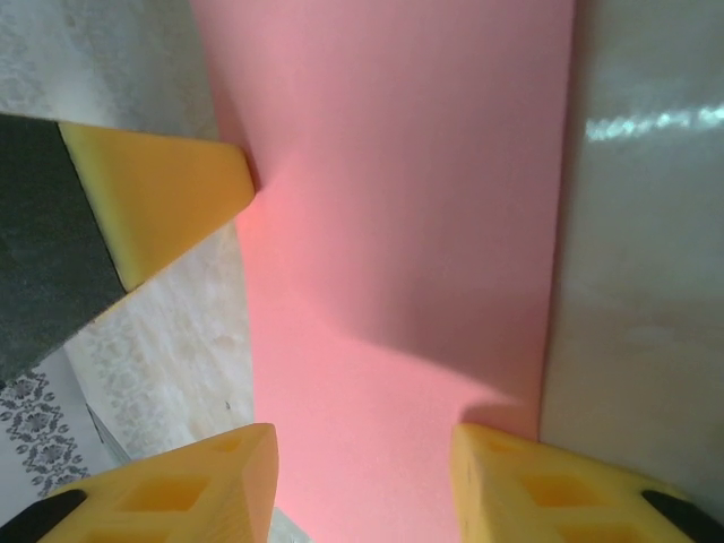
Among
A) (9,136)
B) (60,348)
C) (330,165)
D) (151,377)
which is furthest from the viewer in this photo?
(60,348)

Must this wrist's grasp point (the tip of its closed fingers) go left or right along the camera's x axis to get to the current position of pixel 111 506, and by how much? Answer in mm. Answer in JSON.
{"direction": "left", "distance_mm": 35}

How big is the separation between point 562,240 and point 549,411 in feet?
0.100

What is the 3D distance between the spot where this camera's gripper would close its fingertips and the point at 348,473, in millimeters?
47

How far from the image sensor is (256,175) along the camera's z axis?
11.8 centimetres

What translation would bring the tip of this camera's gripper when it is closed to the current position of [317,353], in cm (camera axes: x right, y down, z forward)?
(-1.3, -1.4, 3.1)

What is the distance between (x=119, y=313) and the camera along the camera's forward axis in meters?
0.291

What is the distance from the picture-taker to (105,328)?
1.137 feet

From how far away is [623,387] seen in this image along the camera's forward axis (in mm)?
65

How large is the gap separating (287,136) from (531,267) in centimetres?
6.3

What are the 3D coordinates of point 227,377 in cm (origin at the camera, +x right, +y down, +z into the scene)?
(-5.5, 4.1, 18.2)

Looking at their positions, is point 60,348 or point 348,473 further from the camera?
point 60,348

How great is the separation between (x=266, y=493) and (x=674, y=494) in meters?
0.068

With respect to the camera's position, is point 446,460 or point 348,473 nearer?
point 446,460

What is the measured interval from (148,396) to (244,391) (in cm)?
17.6

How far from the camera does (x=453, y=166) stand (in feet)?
0.243

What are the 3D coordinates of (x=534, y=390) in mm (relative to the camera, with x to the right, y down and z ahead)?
(30, 20, 76)

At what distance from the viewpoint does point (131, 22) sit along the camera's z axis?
14.1 cm

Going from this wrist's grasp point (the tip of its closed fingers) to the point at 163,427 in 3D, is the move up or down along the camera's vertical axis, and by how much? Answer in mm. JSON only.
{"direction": "down", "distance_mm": 71}

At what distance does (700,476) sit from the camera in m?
0.061

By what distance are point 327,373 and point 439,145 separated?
7.3cm

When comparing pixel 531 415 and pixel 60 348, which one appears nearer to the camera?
pixel 531 415

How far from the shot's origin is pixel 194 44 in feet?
0.391

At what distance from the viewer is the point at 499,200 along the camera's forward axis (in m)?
0.070

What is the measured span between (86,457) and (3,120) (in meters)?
0.799

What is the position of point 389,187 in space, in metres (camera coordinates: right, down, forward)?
(0.005, -0.017, 0.085)

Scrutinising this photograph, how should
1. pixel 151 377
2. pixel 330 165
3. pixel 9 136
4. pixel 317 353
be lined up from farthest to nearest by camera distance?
pixel 151 377, pixel 317 353, pixel 330 165, pixel 9 136
